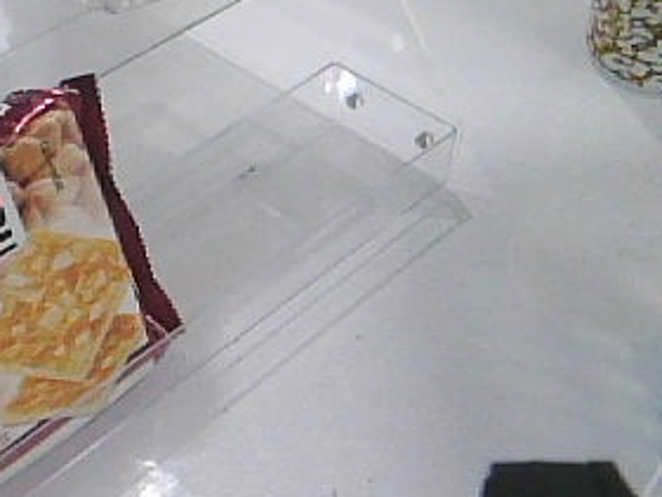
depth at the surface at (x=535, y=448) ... 18.0 inches
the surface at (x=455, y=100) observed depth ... 24.3 inches
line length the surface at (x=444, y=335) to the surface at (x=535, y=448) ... 2.6 inches
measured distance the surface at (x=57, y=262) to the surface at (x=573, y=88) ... 12.9 inches
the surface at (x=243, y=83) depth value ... 24.4 inches
